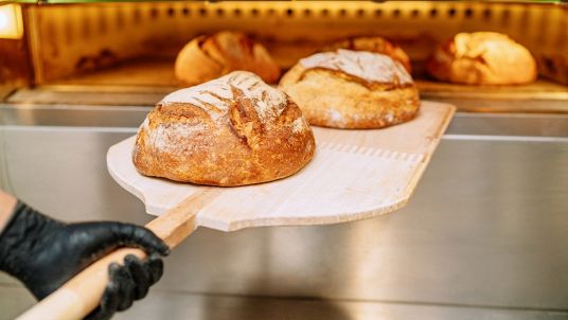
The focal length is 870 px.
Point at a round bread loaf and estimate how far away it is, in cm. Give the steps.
Location: (224, 135)
Opposite edges: (137, 141), (311, 128)
Size in pixels = √((311 - 137)² + (141 - 128)²) = 174 px
Physical size ≈ 23.0 cm
Distance = focal length × physical size / size in pixels = 870 × 23.0 / 174 = 115.0 cm
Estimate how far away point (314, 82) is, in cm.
141.3
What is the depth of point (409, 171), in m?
1.160
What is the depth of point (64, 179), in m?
1.468
